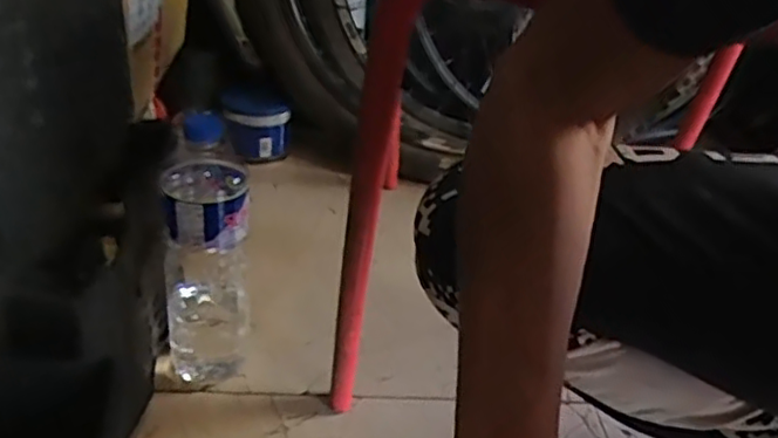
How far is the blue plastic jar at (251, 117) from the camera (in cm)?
116.0
